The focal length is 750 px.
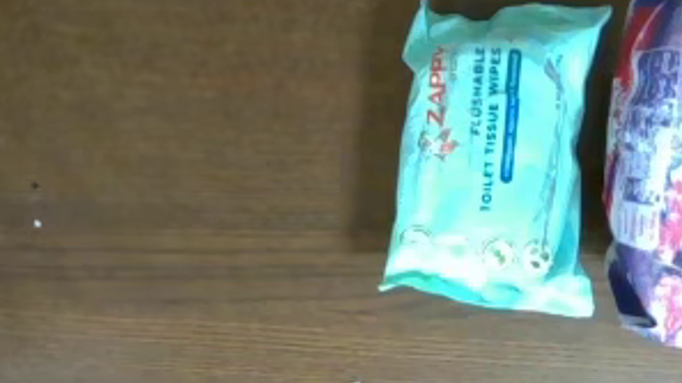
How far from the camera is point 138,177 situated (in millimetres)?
319

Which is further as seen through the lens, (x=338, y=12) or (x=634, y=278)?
(x=338, y=12)

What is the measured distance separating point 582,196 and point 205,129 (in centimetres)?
16.4

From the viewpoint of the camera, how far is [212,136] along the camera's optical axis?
317 mm

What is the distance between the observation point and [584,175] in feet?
1.05

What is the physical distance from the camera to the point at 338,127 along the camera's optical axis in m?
0.32

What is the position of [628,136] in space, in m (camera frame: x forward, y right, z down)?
(0.273, 0.106, -0.021)

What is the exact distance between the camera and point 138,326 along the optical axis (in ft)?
1.07

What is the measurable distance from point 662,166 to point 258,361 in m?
0.18

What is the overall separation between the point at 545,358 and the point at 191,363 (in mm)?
153

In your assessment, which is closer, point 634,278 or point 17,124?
point 634,278

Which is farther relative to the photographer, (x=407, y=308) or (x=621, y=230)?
(x=407, y=308)

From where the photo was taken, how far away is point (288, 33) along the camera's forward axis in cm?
31.3

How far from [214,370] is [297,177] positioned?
90 millimetres

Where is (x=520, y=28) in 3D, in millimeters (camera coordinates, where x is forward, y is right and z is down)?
(285, 69, -63)

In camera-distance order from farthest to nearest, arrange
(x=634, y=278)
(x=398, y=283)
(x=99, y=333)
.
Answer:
(x=99, y=333)
(x=398, y=283)
(x=634, y=278)

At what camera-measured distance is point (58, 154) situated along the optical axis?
0.32m

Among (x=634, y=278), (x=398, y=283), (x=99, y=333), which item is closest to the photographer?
(x=634, y=278)

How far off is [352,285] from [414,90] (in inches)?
3.53

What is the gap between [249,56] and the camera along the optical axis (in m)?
0.31

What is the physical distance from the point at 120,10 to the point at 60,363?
0.504 ft

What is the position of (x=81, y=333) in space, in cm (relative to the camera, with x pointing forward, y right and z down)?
(32.5, -11.1, 6.0)

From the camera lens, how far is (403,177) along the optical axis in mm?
294
